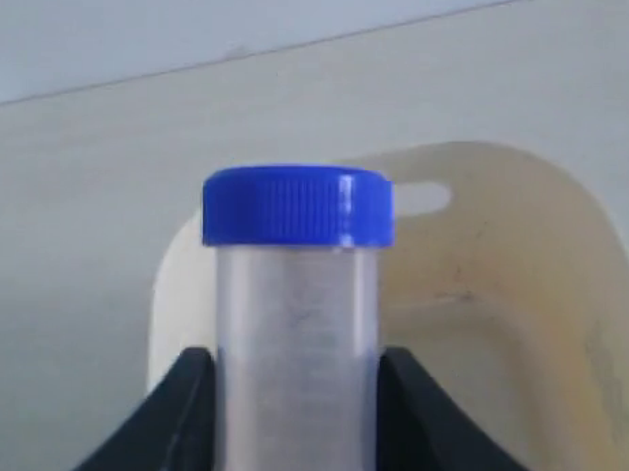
> what is distance of the point at 151,208 to the camera
In cm, please. Format: JSON
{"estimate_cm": 45.6}
> Which has the larger depth value, the point at 582,271 or the point at 440,74? Format: JSON
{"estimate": "point at 440,74"}
> Is the point at 316,72 further away from the camera than the point at 443,161? Format: JSON
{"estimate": true}
> Find the real distance, not the image one, between the point at 582,271 and the point at 256,143. In cm, please. Format: JSON
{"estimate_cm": 25.1}
> Camera distance of the point at 256,143? In cm, please. Format: JSON
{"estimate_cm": 46.3}
> Need depth of the point at 356,123 from the camera. In cm, please. Format: JSON
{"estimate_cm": 45.4}
